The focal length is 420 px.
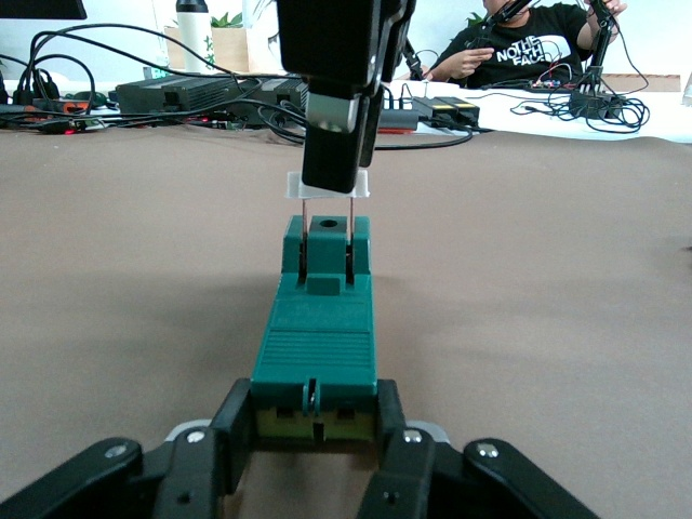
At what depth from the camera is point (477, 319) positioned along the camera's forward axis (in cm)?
21.8

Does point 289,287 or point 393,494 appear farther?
point 289,287

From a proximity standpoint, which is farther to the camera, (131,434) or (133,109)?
(133,109)

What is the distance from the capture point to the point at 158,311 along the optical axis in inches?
8.69

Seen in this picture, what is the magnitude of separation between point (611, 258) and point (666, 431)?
15.0 cm

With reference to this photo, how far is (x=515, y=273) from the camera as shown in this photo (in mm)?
260

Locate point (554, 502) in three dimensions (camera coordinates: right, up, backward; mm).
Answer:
(44, -52, -90)

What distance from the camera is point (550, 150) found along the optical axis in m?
0.54

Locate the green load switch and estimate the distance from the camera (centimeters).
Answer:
(316, 350), 15.2 centimeters

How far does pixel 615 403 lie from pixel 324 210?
0.24m

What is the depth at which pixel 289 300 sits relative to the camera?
0.587ft

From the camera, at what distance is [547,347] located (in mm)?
199

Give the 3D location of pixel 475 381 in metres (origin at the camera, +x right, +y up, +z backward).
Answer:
(0.054, -0.050, -0.179)

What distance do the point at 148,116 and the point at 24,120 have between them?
0.588 feet

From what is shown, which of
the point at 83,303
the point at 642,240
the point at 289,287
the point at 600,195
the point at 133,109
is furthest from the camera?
the point at 133,109

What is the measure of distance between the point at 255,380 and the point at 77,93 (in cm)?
94.4

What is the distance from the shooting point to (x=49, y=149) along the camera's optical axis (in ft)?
1.68

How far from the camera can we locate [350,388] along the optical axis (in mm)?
140
